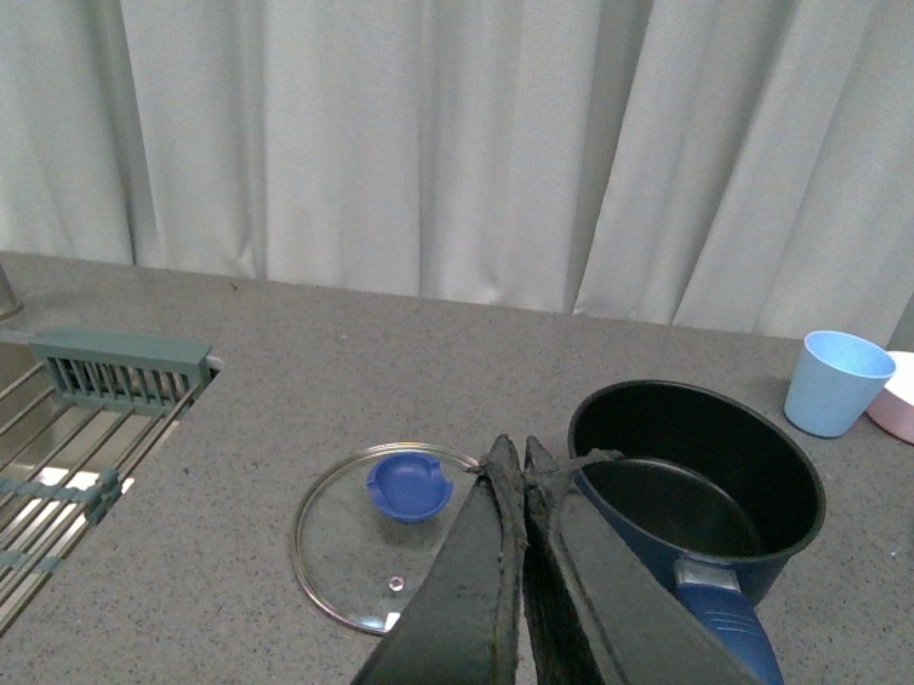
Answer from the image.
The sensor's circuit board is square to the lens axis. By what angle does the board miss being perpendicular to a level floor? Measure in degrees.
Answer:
33
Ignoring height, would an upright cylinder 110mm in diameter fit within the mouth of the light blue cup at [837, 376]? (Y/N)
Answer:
N
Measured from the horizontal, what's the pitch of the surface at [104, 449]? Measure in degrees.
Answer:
5
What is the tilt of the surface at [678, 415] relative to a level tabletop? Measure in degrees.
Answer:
89
